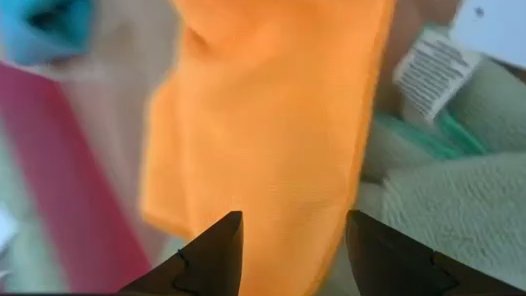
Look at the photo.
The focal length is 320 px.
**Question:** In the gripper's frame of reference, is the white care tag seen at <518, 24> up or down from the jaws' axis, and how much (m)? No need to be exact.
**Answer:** Up: 0.07 m.

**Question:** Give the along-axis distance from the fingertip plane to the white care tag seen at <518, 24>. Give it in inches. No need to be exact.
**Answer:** 2 in.

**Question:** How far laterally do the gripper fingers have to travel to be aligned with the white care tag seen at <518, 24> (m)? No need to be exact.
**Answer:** Right: 0.09 m.

